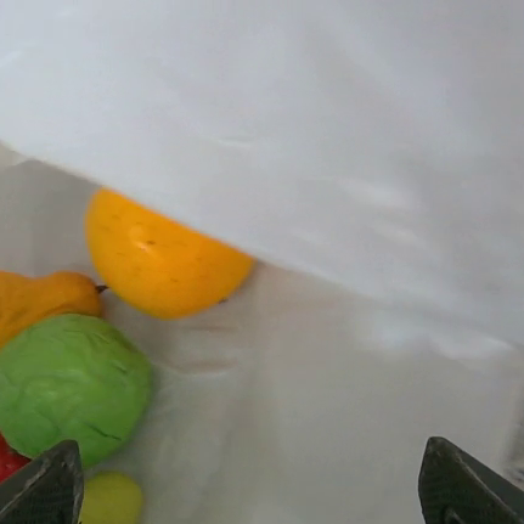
[request] From the camera's view, which side of the gripper, left or right, is the same side the orange pear-shaped fruit @ [1, 319] is on? Answer in JSON.
[reply] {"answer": "left"}
[request] Does dragging the green apple rightward take it away from the middle of the image? Answer in JSON.
[reply] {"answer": "no"}
[request] To centre the green apple in a zoomed-in view, which direction should the image itself be dragged, right or left? Answer in JSON.
[reply] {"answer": "right"}
